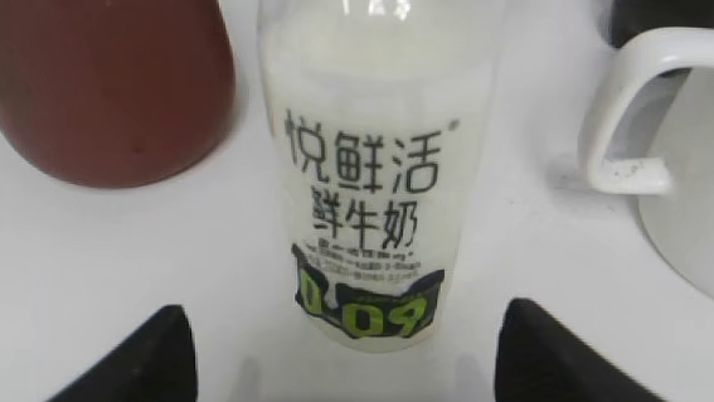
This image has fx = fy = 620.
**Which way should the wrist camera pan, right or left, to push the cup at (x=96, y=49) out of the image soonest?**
Right.

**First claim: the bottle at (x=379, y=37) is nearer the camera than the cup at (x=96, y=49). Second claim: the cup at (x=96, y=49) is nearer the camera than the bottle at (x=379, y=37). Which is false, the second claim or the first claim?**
The second claim.

